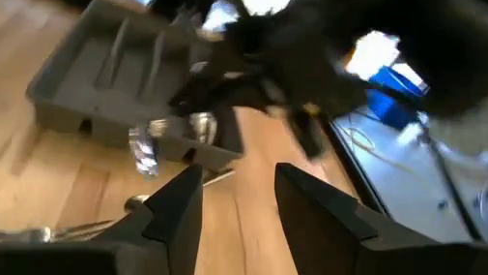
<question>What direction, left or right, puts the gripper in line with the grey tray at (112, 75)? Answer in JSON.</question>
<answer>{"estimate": "left"}</answer>
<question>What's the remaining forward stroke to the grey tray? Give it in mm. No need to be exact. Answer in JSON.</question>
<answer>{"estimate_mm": 368}</answer>
